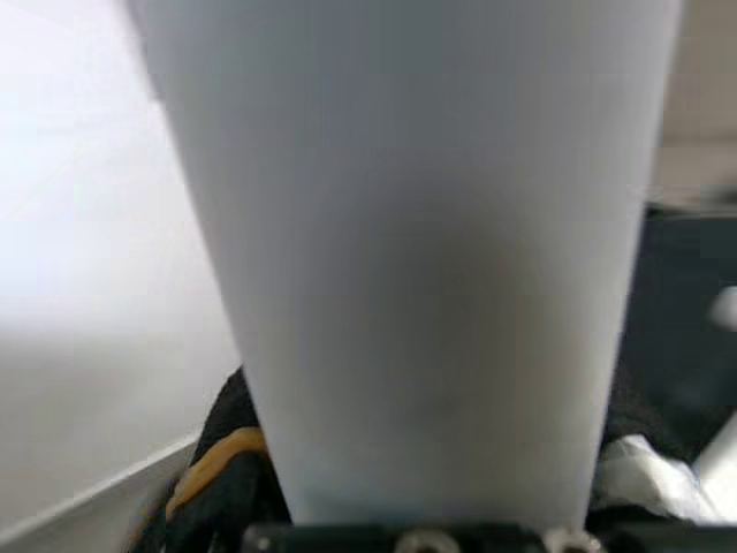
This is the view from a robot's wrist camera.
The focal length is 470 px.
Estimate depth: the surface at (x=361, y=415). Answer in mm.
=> I'd estimate 61 mm.
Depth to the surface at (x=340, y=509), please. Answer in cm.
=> Somewhere near 7.0 cm.
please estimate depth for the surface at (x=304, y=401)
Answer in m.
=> The depth is 0.062 m.
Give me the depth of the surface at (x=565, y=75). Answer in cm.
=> 3.9 cm.
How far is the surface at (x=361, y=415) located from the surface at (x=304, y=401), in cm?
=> 0.8 cm or so.
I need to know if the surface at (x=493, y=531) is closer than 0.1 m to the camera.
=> yes
